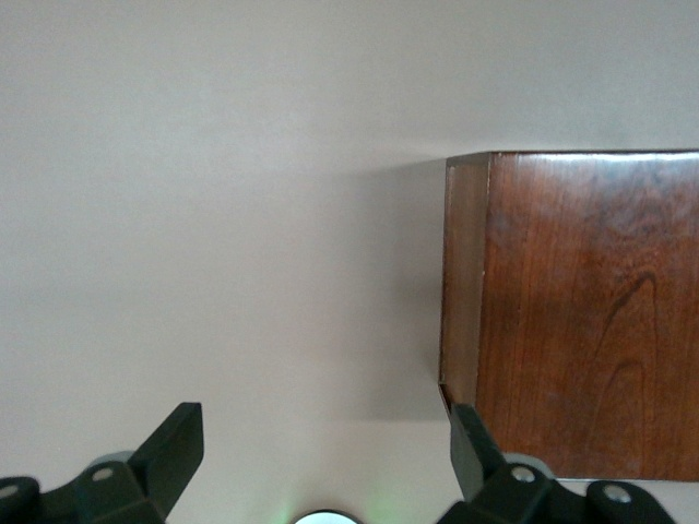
Q: In this picture, the box at (591, 316) is left of the gripper or right?
A: right
Q: How far does the arm still need to advance before the fingertips are even with the box at (591, 316)?
A: 9.8 inches
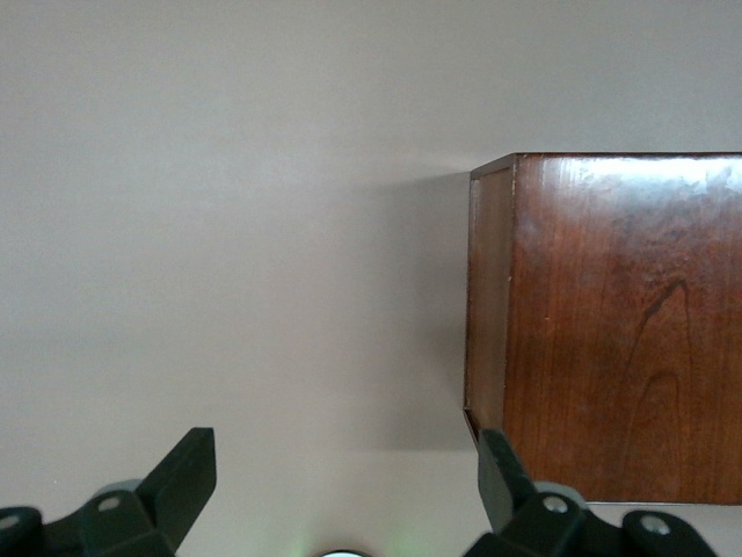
Q: In this picture, the box at (613, 326) is left of the gripper or right?
A: right
Q: How far does the arm still need to advance before the fingertips are even with the box at (613, 326)?
A: 10.2 inches
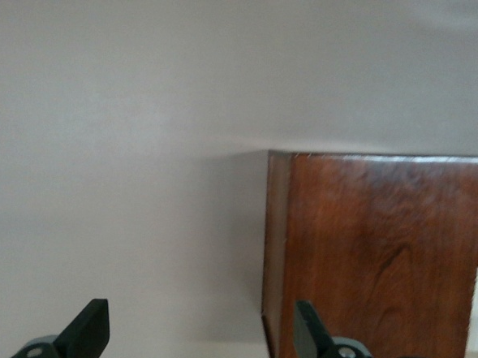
Q: In this picture, the dark box at (372, 267) is left of the gripper or right?
A: right
Q: How far does the arm still need to advance before the fingertips are even with the dark box at (372, 267)?
A: 9.8 inches
